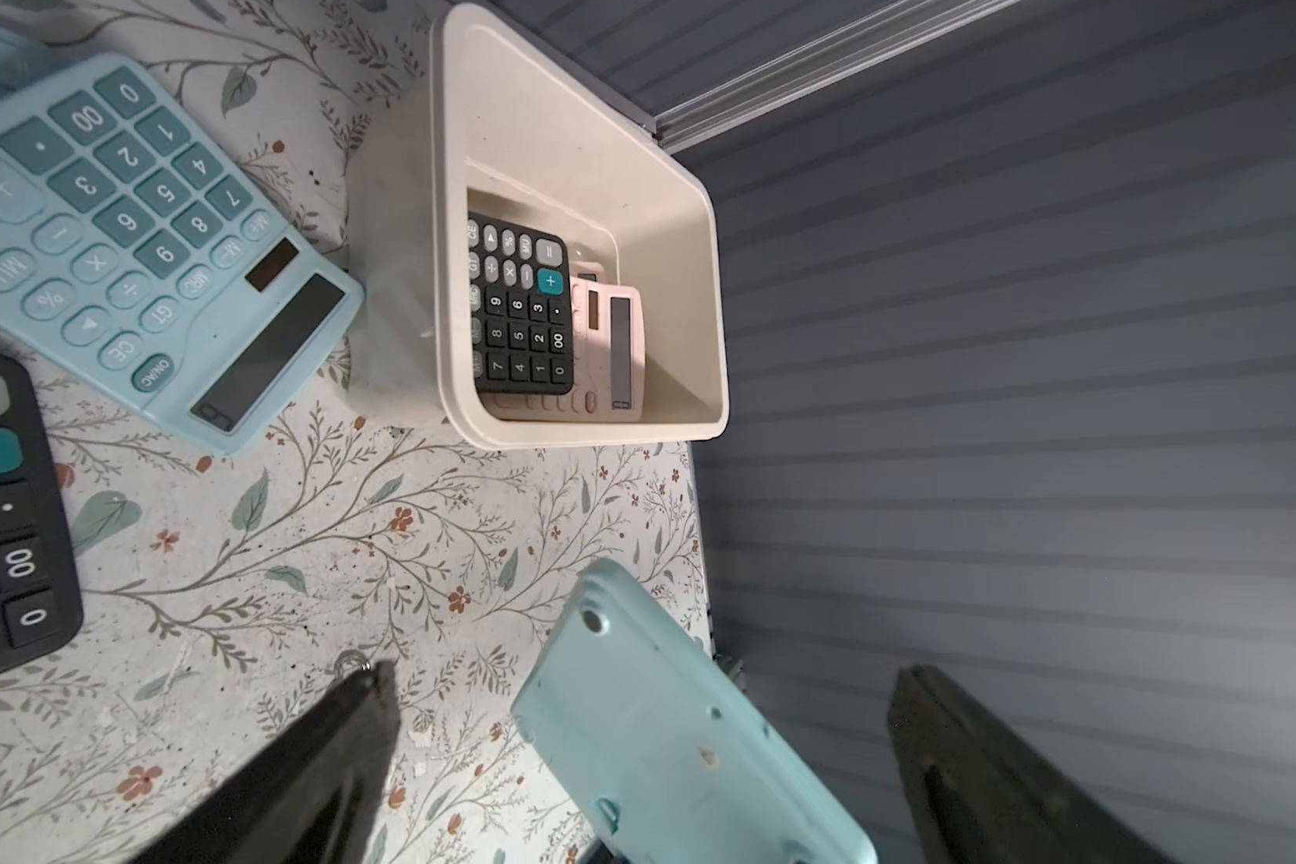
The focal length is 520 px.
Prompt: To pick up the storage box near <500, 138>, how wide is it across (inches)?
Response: about 11.5 inches

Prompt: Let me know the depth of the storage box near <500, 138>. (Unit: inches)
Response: about 14.3 inches

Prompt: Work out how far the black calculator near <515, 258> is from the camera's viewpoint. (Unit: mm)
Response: about 384 millimetres

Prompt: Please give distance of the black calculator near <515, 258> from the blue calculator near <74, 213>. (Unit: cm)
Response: about 22.2 centimetres

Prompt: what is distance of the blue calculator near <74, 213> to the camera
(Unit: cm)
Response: about 22.0 centimetres

